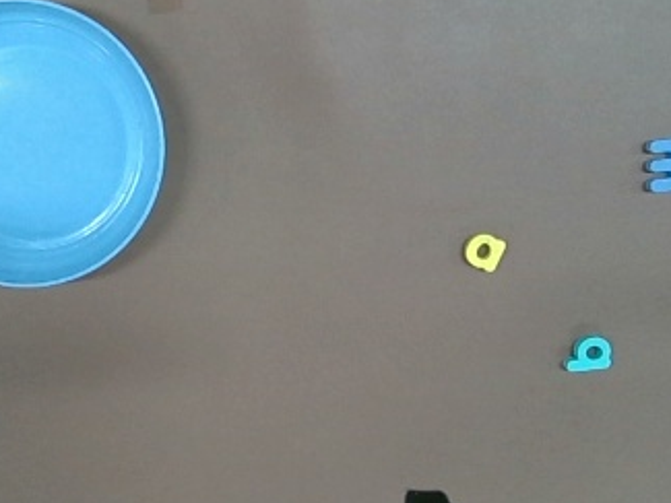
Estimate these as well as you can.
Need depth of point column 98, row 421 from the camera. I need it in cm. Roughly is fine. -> 59 centimetres.
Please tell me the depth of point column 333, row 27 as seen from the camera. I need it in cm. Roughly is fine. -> About 55 centimetres.
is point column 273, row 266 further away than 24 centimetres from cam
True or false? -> True
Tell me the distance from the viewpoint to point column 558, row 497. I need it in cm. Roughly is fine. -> About 64 centimetres.
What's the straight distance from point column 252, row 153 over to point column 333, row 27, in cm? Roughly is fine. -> About 10 centimetres apart.
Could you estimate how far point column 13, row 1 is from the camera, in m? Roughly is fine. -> Maybe 0.49 metres.
